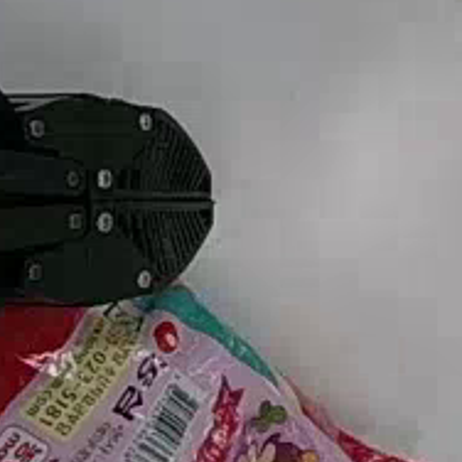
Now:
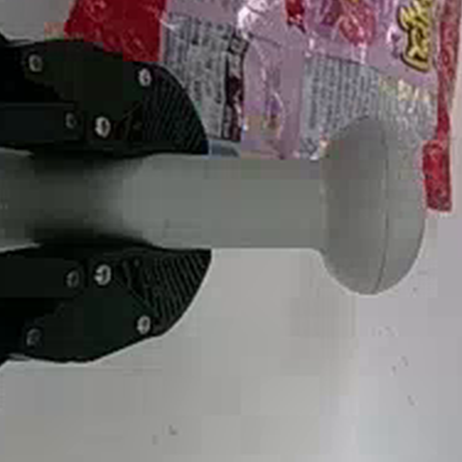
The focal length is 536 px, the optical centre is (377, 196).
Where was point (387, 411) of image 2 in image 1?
out of view
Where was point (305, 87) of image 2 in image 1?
out of view
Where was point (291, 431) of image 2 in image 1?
out of view
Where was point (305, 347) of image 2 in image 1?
out of view
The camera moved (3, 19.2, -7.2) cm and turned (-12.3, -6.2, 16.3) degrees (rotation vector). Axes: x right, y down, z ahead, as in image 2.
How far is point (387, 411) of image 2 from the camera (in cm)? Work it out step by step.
Same point in image 1: out of view, so can't triangulate
Depth by eye ≈ 36.5 cm
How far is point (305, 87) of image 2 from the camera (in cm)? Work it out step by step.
Same point in image 1: out of view, so can't triangulate
Depth by eye ≈ 27.9 cm
